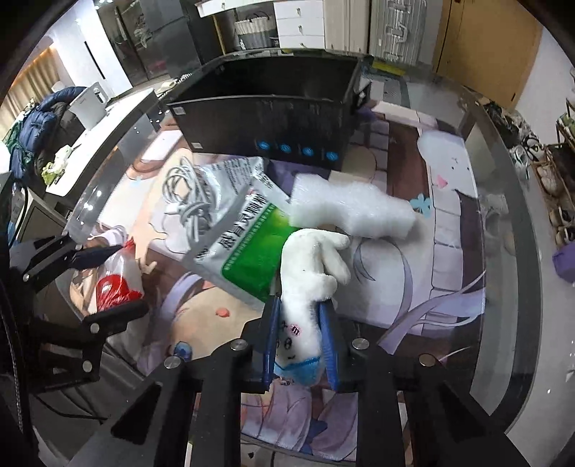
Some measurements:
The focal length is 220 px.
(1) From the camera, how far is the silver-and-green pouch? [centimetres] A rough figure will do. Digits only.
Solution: 14
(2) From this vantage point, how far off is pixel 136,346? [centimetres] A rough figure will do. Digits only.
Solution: 14
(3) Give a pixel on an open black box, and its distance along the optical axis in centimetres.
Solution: 273,119, 16 centimeters
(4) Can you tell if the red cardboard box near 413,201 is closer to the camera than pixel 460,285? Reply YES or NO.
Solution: no red cardboard box visible
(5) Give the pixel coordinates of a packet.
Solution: 115,284
